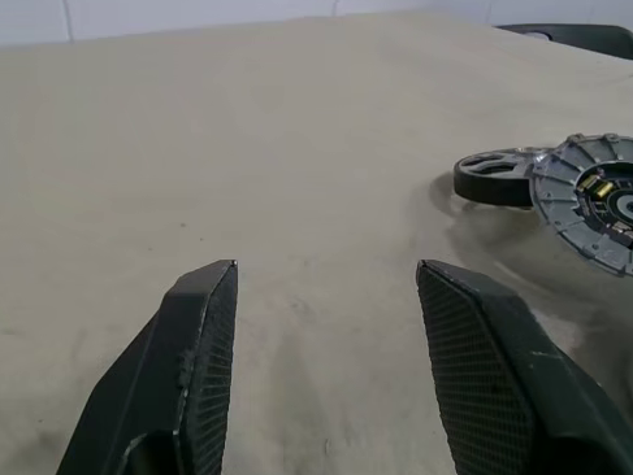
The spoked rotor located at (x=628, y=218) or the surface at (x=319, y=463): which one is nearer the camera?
surface at (x=319, y=463)
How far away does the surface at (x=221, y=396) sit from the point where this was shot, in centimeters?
8.1
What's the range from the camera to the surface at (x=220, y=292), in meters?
0.084
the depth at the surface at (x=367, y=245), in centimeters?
26.7
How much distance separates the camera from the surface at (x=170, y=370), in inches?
2.6
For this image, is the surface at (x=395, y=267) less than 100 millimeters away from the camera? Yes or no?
no
